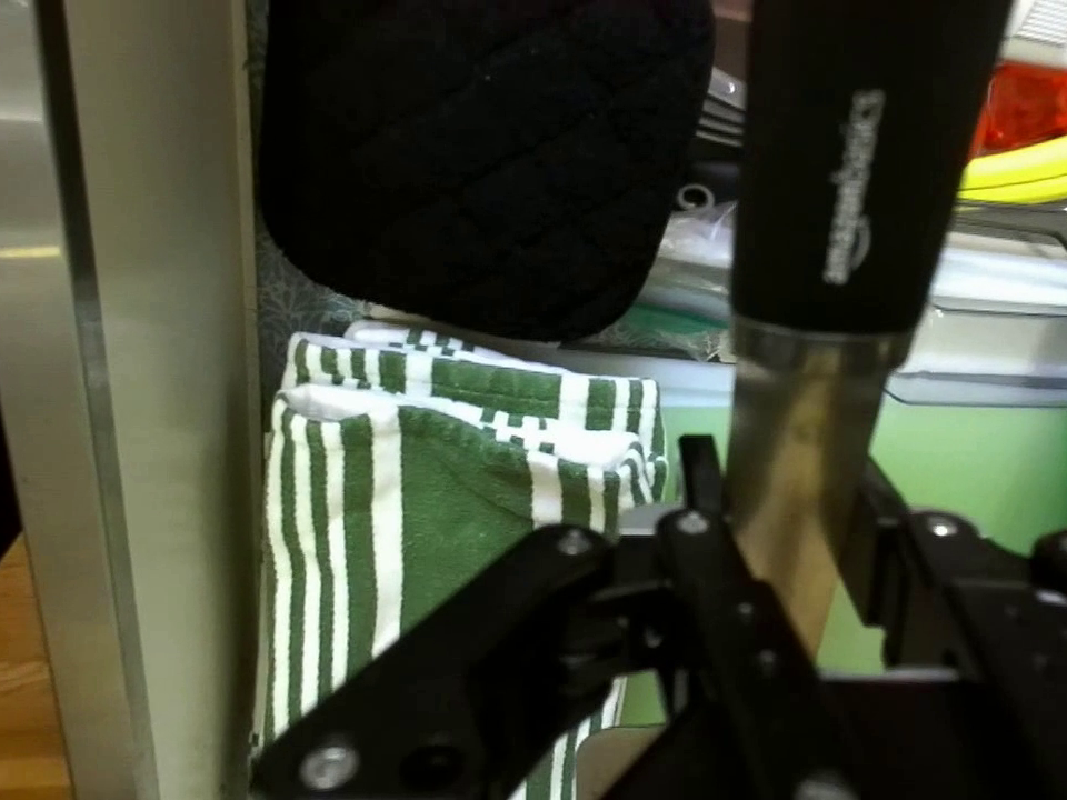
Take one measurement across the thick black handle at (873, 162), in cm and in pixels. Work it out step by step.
Real span ~ 3.0 cm
Opposite edges: (746, 153), (962, 169)
Span in the image = sqrt((962 - 746)**2 + (169 - 153)**2) = 217 px
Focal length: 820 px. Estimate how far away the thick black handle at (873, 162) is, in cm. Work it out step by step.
Distance = focal length * real span / span in the image = 820 * 3.0 / 217 = 11.3 cm
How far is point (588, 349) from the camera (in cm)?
43.0
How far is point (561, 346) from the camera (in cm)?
41.8
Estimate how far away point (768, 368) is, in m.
0.13
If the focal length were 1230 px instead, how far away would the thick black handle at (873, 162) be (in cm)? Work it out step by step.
Distance = focal length * real span / span in the image = 1230 * 3.0 / 217 = 17.0 cm
